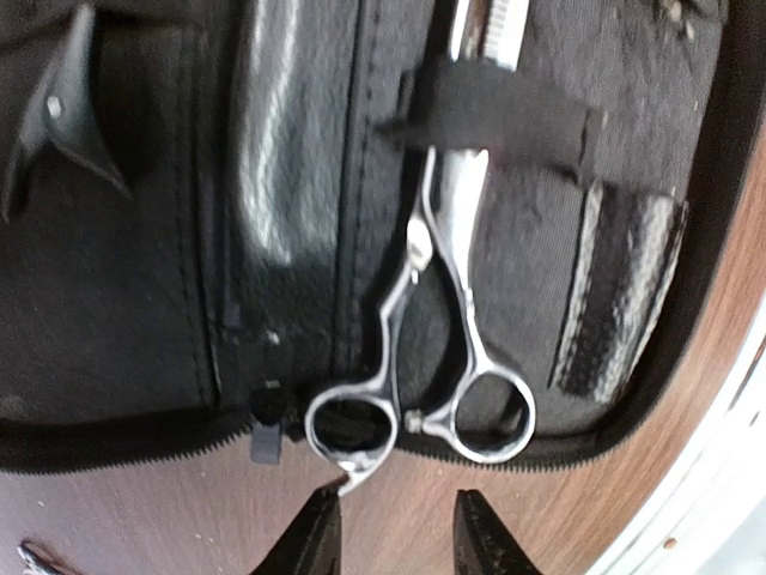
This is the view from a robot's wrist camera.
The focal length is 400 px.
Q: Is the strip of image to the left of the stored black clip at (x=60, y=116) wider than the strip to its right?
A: no
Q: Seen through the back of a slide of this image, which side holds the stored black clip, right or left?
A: right
